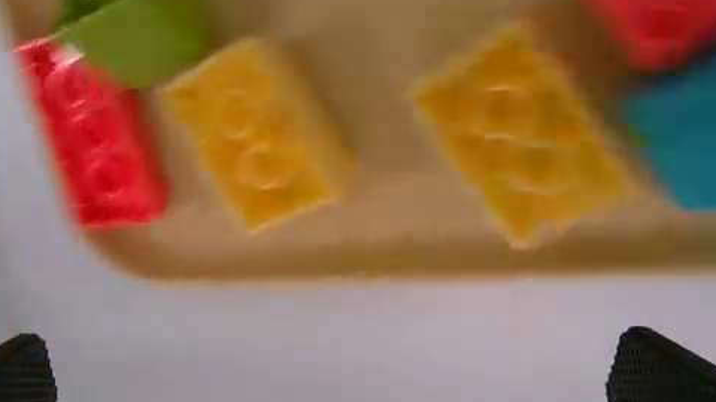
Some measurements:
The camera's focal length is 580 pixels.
Would at least one of these be false in the camera view: 'the narrow red block at pixel 99,143 is left of the gripper', 'the gripper is right of the narrow red block at pixel 99,143'?
No.

If the image is read out row by row starting from the top, is the narrow red block at pixel 99,143 reached after the green block at pixel 145,12?
Yes.

Would the narrow red block at pixel 99,143 sit on the right once the photo is rotated through 180 degrees?
Yes.

